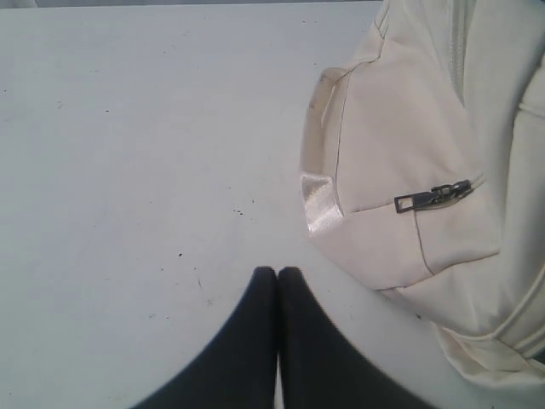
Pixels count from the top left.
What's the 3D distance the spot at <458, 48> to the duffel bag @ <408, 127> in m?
around 0.114 metres

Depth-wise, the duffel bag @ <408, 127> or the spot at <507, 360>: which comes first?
the spot at <507, 360>

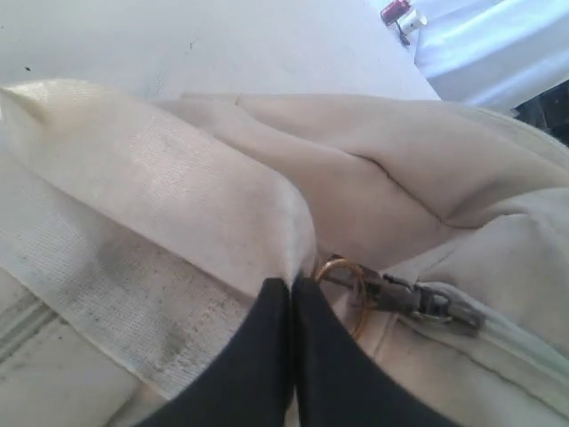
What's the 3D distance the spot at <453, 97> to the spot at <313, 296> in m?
around 1.982 metres

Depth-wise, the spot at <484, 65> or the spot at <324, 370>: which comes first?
the spot at <324, 370>

